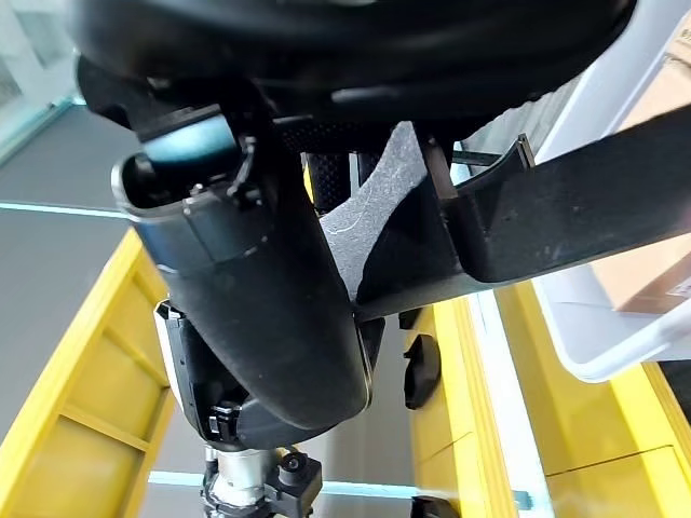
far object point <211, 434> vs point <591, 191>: point <211, 434>
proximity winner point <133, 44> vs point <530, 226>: point <133, 44>
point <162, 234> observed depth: 0.05 meters
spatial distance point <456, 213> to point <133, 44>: 0.07 meters
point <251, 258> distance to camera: 0.05 meters
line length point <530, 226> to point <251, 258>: 0.07 meters
